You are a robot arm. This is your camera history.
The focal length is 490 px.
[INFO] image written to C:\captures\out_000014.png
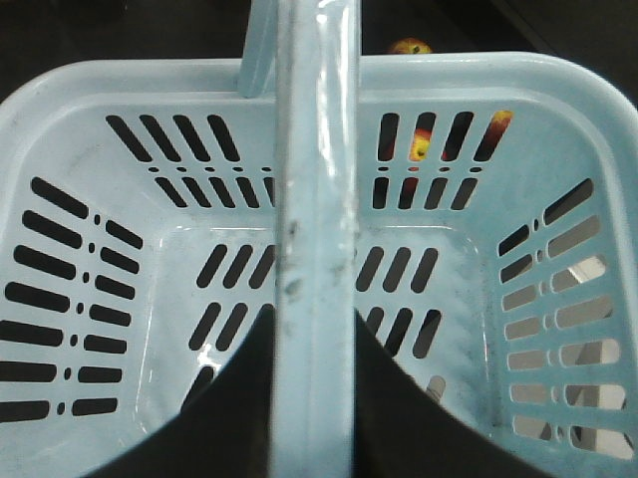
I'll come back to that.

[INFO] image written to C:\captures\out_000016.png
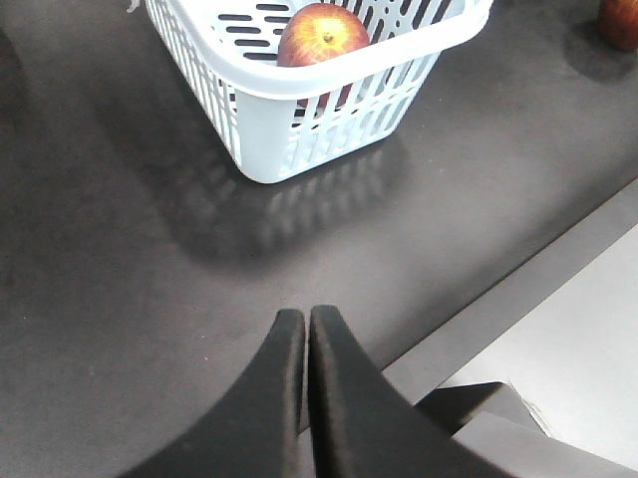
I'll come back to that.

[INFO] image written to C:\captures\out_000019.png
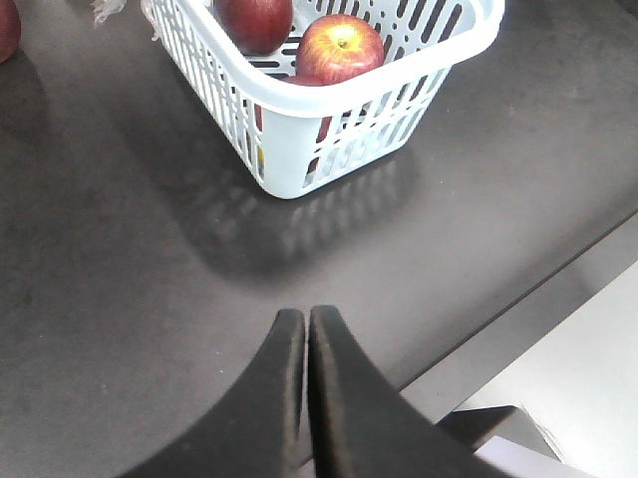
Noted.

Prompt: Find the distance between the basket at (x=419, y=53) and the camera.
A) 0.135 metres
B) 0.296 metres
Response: B

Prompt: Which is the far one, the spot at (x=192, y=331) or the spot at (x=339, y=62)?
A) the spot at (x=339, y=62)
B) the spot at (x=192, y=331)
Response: A

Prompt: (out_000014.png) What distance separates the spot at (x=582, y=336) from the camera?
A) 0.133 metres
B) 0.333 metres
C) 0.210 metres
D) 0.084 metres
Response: C

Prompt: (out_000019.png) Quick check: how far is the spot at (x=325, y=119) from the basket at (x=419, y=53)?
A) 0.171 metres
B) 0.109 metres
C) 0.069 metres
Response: C

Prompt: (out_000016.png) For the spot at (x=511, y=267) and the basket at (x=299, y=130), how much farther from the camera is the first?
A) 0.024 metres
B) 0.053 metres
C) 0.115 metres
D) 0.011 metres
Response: B

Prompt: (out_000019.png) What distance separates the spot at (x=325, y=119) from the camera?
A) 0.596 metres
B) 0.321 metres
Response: B

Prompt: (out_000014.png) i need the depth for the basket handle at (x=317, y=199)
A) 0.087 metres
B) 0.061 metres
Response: A

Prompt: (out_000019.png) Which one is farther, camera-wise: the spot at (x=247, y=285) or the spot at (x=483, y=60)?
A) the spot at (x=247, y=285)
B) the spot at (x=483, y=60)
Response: B

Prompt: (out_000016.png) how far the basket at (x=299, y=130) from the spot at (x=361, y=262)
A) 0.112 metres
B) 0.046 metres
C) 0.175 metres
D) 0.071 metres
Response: A

